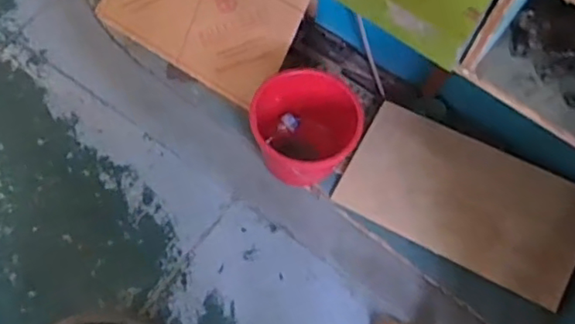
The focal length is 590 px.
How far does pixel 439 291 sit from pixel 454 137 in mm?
408

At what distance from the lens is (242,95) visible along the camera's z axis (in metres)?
1.677

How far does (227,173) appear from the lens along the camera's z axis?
1681 millimetres

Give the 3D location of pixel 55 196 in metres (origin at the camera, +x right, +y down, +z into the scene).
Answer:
(-0.653, 0.097, 1.621)

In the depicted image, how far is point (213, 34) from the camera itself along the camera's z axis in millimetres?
1683

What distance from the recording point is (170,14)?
5.625 feet

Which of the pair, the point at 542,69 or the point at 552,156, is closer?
the point at 542,69

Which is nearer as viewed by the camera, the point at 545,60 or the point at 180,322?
the point at 545,60

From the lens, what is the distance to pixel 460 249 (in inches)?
61.95

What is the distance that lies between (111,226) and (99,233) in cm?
3.6

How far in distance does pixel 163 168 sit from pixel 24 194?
39.7cm

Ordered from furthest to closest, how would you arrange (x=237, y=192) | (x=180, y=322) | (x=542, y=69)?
(x=237, y=192)
(x=180, y=322)
(x=542, y=69)

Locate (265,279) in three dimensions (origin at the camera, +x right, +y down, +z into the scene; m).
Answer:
(-0.061, 0.311, 1.575)

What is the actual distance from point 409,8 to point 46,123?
1.241 m

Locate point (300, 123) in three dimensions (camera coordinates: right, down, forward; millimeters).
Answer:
(34, -104, 1618)

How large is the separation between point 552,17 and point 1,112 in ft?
4.880

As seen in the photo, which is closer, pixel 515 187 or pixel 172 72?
pixel 515 187

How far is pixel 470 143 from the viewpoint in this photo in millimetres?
1624

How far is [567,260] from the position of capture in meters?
1.511

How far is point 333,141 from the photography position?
1.587 m

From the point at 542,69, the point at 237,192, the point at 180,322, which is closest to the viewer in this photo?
the point at 542,69

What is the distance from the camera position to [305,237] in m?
1.623

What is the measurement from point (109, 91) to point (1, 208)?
46.1 cm
